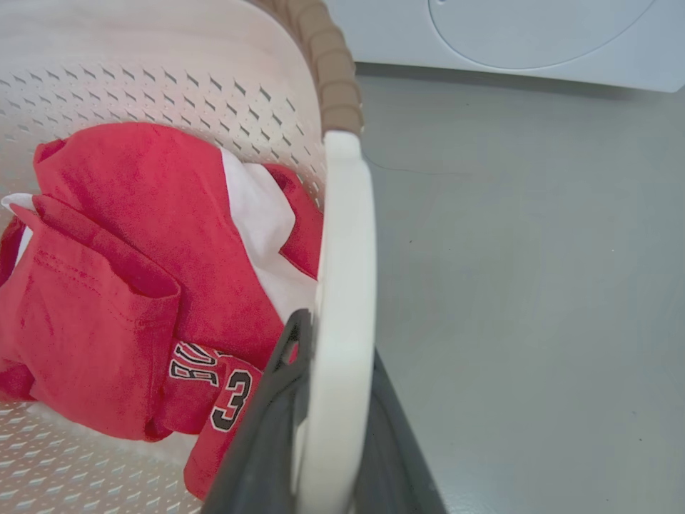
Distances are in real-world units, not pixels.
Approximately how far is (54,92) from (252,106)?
0.347 feet

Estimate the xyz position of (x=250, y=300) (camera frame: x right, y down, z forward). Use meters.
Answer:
(-0.044, 0.021, 0.166)

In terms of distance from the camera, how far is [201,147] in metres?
0.171

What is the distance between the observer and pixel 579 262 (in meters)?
0.216

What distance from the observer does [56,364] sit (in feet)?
0.520

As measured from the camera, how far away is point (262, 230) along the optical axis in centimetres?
16.8

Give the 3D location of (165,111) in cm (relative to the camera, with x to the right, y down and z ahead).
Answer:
(-8.8, -7.3, 16.8)

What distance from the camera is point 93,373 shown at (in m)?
0.159

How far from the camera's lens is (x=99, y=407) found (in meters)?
0.163

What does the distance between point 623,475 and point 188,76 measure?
301 mm

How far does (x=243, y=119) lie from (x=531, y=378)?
0.213 m

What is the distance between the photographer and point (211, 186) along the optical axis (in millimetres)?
169

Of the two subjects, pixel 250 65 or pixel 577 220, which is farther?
pixel 577 220

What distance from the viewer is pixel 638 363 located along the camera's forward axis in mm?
201

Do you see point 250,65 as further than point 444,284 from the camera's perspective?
No

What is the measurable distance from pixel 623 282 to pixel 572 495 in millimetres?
123

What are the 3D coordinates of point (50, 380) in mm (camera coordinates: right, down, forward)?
(-145, 62, 160)

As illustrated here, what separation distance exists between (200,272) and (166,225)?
0.097 feet

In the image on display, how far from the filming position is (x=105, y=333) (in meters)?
0.159

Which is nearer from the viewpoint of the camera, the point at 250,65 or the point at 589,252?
the point at 250,65

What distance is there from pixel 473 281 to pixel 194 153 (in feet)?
0.582
